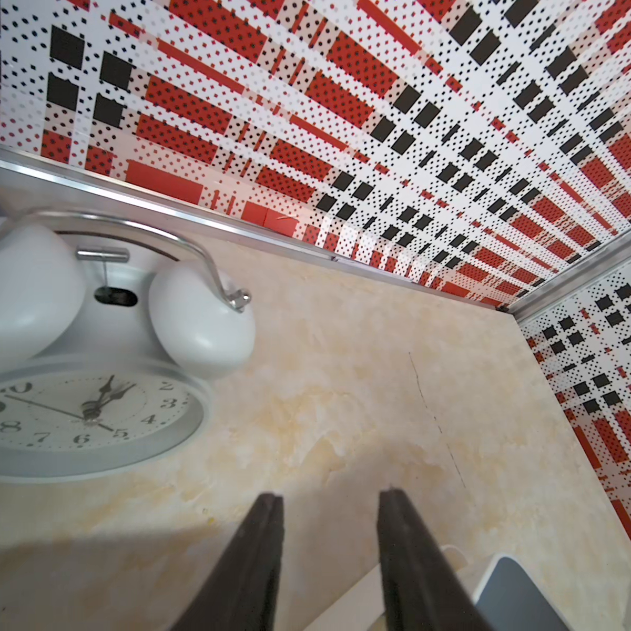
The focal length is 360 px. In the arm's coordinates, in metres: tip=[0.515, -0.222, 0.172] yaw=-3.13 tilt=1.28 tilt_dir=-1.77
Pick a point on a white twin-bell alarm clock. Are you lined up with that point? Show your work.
White twin-bell alarm clock: pixel (63, 420)
Going straight down, the gripper lands at: (161, 586)
Offset right in the picture ≈ -0.073 m
Offset up in the picture ≈ 0.047 m
Picture right, in the arm's axes = (cos(yaw), sin(yaw)) = (cos(-3.13), sin(-3.13)) = (-1.000, -0.012)
Picture up, in the arm's axes = (-sin(yaw), cos(yaw)) = (0.012, -1.000)
Move = offset right × picture right + offset up × picture up = -0.073 × (-1.000, -0.012) + 0.047 × (0.012, -1.000) = (0.074, -0.046) m
Goal = tip + move = (0.515, -0.222) + (0.074, -0.046) = (0.589, -0.268) m
Length of the move = √(0.074² + (-0.046)²) = 0.087 m
Lined up (within 0.02 m)? 0.087 ≥ 0.02, so no
